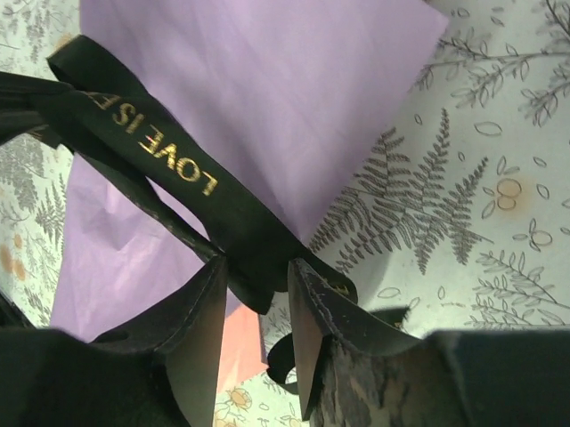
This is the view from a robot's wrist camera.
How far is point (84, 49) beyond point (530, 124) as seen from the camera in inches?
1.8 in.
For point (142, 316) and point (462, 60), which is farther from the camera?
Point (462, 60).
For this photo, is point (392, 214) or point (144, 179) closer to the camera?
Point (144, 179).
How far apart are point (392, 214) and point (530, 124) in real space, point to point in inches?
2.7 in.
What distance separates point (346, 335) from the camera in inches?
3.0 in.
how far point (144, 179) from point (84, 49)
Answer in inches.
4.4 in.
